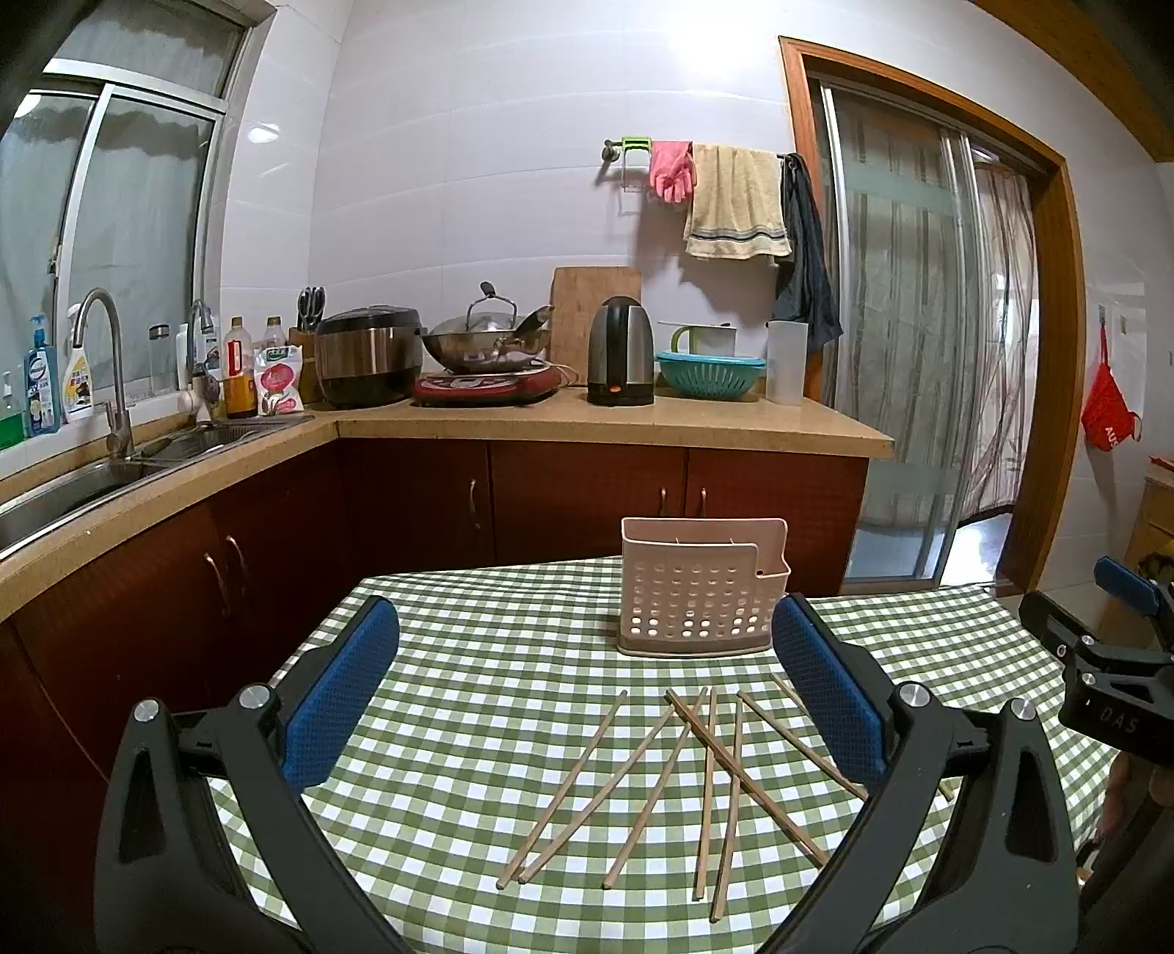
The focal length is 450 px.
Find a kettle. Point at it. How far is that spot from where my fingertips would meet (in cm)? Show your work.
Where the fingertips would meet: pixel (585, 591), depth ~ 13.1 cm
Kettle: pixel (621, 372), depth ~ 91.0 cm
Forward = object depth - fingertip depth = 91.0 - 13.1 = 77.9 cm
Right of the fingertips ~ 7.4 cm
Down from the fingertips ~ -24.2 cm
Straight-line distance = sqrt(forward**2 + right**2 + down**2) = sqrt(77.9**2 + 7.4**2 + (-24.2)**2) = 81.9 cm
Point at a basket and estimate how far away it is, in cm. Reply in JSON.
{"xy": [703, 584], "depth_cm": 44.0}
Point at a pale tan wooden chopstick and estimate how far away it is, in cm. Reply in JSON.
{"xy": [536, 833], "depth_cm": 25.8}
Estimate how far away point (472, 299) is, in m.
1.297
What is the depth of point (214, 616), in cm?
49.9
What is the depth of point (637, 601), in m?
0.458
